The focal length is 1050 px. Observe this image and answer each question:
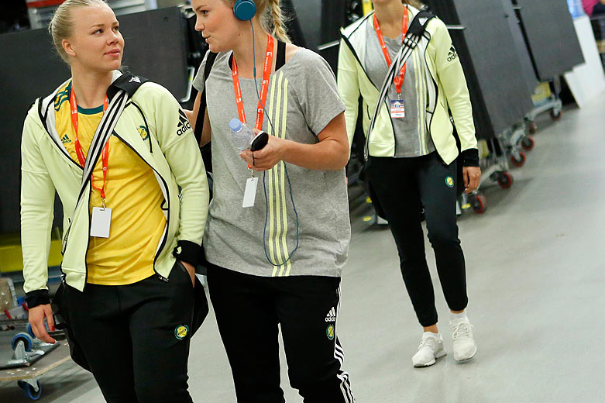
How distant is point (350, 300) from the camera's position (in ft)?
21.3

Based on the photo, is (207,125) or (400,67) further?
(400,67)

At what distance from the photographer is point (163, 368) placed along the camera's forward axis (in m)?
2.97

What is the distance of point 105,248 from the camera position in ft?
9.88

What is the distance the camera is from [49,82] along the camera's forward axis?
25.8 feet

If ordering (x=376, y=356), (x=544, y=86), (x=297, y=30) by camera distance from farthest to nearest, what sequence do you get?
(x=544, y=86) > (x=297, y=30) > (x=376, y=356)

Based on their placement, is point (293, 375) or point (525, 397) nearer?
point (293, 375)

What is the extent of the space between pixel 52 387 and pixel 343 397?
3021 mm

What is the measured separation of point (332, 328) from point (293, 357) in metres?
0.15

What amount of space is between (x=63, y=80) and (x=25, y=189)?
4898 millimetres

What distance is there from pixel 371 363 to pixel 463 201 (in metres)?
3.72

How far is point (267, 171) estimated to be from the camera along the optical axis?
301 centimetres

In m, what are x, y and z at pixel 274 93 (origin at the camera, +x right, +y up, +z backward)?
(-0.08, 0.31, -2.99)

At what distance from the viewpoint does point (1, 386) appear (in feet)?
19.6

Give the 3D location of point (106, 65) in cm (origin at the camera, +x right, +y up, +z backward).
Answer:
(-57, 39, -302)

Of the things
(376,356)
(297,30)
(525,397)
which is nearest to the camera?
(525,397)

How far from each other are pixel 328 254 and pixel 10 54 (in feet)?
18.2

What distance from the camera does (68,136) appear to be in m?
3.03

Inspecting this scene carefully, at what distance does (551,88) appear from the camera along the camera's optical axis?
15.2 meters

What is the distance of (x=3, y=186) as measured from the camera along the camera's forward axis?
7974 millimetres

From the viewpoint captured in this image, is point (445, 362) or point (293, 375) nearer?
point (293, 375)

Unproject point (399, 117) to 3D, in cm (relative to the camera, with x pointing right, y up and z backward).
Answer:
(42, 36, -457)

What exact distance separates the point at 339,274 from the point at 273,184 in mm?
322
